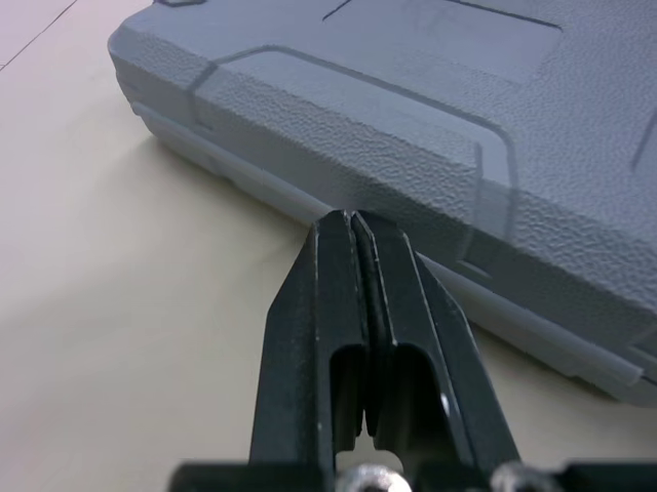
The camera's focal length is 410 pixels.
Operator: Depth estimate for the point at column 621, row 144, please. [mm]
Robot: 84 millimeters
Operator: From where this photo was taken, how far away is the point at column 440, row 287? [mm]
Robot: 67 millimeters
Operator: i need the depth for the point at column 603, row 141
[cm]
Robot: 8.4 centimeters
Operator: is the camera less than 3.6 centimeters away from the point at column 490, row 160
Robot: no
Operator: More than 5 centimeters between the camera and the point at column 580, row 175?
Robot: yes
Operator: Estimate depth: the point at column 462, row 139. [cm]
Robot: 8.6 centimeters
